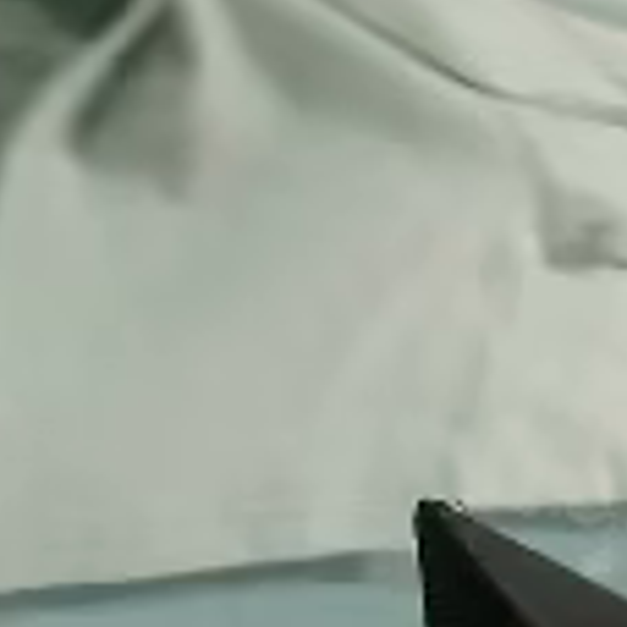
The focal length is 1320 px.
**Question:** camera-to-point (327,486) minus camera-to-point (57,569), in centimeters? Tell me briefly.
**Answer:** Roughly 6.2 cm.

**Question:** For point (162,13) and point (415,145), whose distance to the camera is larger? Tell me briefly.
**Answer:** Probably point (415,145).

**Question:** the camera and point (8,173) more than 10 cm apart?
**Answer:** Yes.

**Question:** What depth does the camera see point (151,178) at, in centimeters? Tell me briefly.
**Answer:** 33.2 cm or so.

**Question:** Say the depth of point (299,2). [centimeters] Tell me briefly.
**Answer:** The camera is 35.7 cm from point (299,2).

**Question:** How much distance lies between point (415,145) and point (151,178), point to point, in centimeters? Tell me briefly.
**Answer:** I'd say 9.5 cm.

